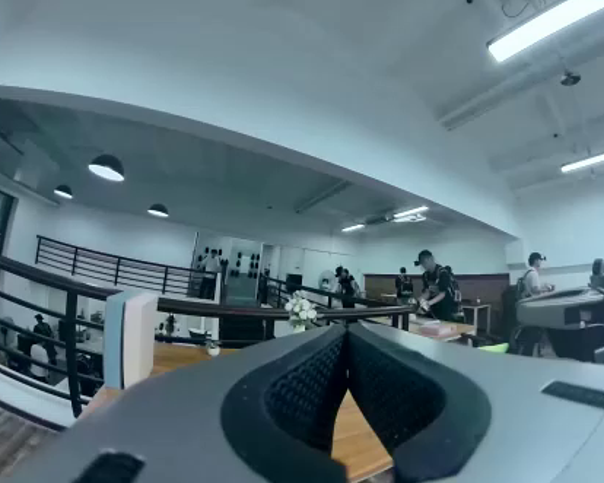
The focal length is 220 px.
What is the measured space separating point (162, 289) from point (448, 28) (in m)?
7.574

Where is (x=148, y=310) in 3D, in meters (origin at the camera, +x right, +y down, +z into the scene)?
(-0.573, 0.259, 0.753)

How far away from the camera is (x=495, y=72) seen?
1.527m

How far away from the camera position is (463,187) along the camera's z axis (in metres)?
2.464

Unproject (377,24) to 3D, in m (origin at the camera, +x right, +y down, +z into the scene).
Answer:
(0.669, -2.196, 1.523)

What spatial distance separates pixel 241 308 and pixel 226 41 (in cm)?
212.5

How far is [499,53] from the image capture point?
2.721ft

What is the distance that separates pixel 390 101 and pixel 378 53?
582mm

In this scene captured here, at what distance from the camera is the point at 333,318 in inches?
64.37

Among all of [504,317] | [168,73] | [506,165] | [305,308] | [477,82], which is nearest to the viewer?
[305,308]

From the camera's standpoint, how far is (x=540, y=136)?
1.993 meters

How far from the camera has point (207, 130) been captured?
144.3 centimetres

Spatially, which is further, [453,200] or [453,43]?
[453,200]

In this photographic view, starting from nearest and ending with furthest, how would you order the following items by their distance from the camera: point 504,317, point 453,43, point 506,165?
1. point 453,43
2. point 506,165
3. point 504,317

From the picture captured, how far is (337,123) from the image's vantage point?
5.845 ft

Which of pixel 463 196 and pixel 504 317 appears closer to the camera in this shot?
pixel 463 196

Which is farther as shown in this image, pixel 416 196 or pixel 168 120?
pixel 416 196

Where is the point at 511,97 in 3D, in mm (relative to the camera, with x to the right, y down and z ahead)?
(2405, -1681, 1538)

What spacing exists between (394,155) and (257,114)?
1391 millimetres

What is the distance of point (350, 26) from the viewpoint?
1628mm

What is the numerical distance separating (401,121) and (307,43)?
1.372 m

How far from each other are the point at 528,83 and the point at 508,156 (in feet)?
6.092

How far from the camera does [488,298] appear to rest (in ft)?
12.449
